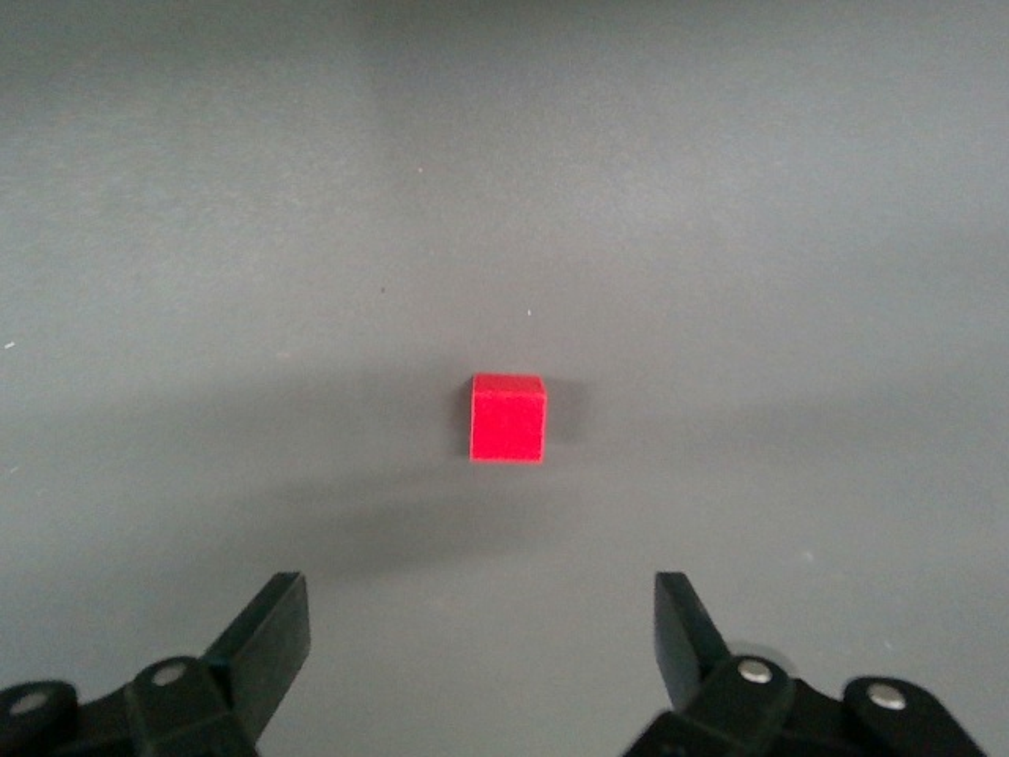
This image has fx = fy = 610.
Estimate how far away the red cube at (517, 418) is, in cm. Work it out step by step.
Actual span ≈ 3.5 cm
Edge pixels: (472, 417), (545, 420)
Apparent span = √((545 - 472)² + (420 - 417)²) = 73 px
Depth = focal length · actual span / apparent span = 610 · 3.5 / 73 = 29.2 cm
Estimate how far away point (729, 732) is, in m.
0.089
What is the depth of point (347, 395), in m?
0.323
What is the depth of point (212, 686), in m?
0.103
